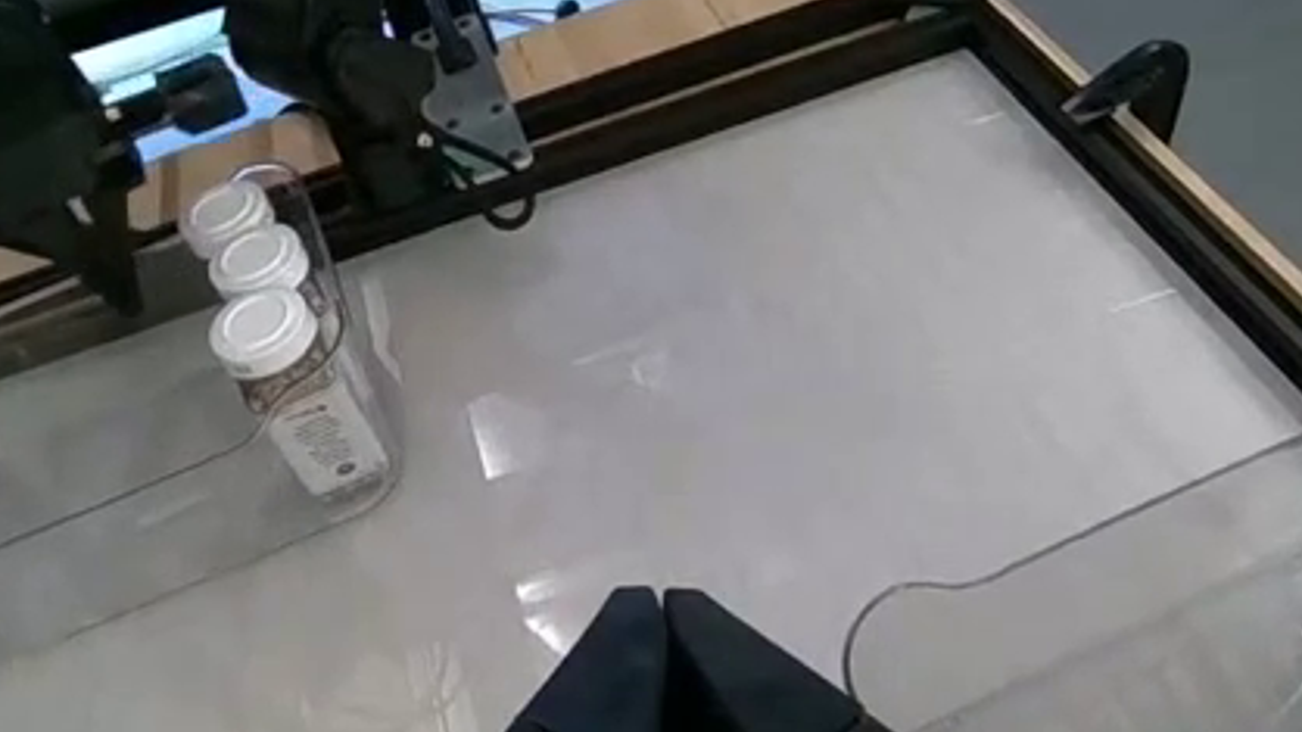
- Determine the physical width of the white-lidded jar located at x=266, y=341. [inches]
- 1.5 inches
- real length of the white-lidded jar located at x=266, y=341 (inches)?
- 4.3 inches
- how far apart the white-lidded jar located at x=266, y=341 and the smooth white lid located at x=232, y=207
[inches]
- 4.0 inches
